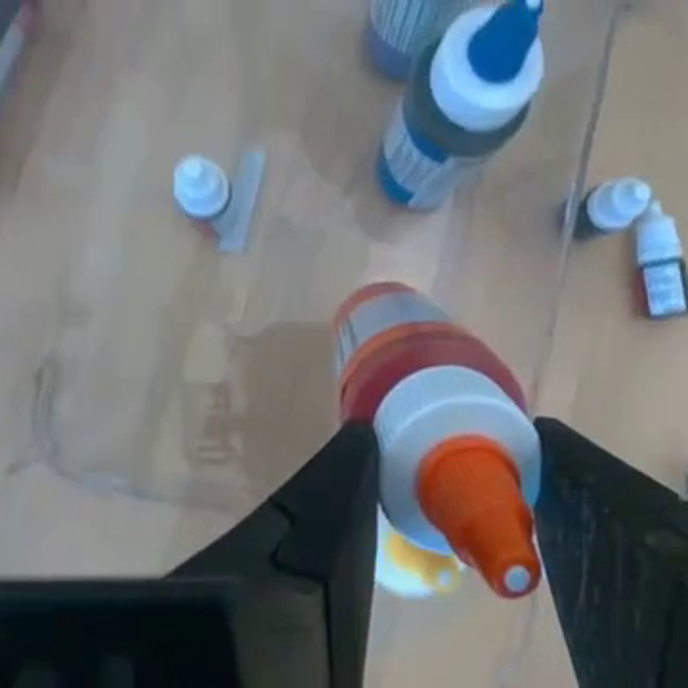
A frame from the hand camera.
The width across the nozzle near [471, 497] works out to 1 cm.
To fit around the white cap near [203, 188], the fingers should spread 2 cm.
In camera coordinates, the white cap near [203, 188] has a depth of 20 cm.
